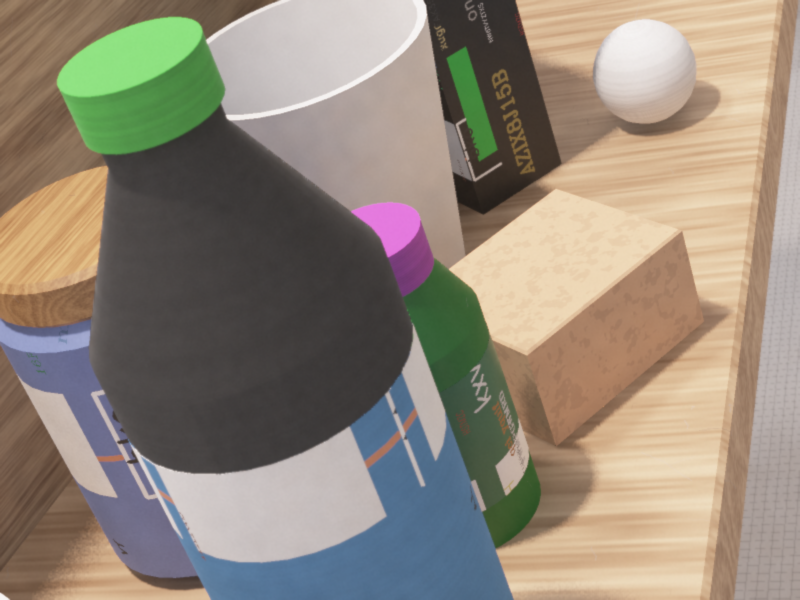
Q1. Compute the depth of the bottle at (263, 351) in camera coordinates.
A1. 31.5 cm

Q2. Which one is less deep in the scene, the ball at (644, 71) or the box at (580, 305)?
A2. the box

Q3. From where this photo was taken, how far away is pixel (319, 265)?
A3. 32.2 cm

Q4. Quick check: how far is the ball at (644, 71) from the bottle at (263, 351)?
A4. 32.4 cm

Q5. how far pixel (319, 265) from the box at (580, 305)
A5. 17.2 cm

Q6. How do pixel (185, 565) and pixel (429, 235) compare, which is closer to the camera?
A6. pixel (185, 565)

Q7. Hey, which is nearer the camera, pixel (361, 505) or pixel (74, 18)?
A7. pixel (361, 505)

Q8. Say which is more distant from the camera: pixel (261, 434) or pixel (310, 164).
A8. pixel (310, 164)

